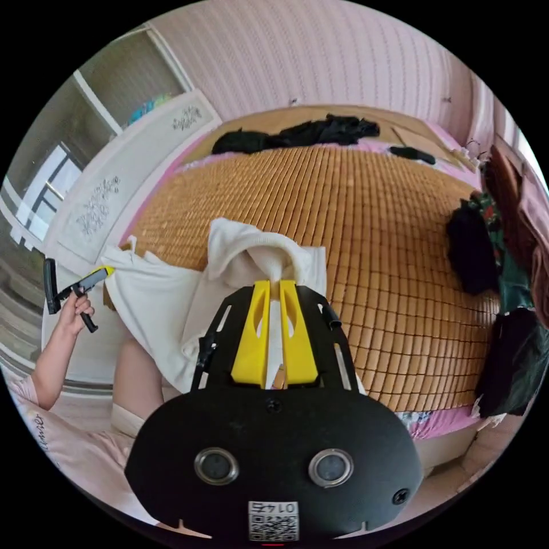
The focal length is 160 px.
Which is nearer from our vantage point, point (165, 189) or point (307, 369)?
point (307, 369)

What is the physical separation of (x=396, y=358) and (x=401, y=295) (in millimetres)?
136

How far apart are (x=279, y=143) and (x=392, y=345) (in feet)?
2.961

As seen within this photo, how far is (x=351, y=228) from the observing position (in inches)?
15.11

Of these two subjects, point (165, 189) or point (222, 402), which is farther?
point (165, 189)

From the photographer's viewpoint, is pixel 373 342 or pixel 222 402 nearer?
pixel 222 402

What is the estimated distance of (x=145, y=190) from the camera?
875 millimetres

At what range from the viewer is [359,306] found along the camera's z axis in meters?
0.312

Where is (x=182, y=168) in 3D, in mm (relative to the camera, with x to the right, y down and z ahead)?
(-691, -821, 904)

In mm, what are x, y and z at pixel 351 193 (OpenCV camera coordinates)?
(236, -267, 423)

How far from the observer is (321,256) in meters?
0.366

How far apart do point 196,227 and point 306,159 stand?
1.708 ft

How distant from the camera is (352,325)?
0.302 metres

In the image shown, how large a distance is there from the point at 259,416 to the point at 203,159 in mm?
1281

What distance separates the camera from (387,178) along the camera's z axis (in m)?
0.412

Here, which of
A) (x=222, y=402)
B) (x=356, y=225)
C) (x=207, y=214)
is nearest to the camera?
(x=222, y=402)

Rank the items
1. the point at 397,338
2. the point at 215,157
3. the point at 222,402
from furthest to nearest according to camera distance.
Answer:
1. the point at 215,157
2. the point at 397,338
3. the point at 222,402

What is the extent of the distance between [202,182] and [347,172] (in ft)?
2.266

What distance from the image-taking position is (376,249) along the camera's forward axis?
0.345m

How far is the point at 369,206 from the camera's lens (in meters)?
0.392

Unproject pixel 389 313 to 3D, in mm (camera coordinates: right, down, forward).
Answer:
(244, 72, 288)

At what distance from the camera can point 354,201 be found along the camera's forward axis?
16.22 inches

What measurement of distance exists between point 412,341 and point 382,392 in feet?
0.411
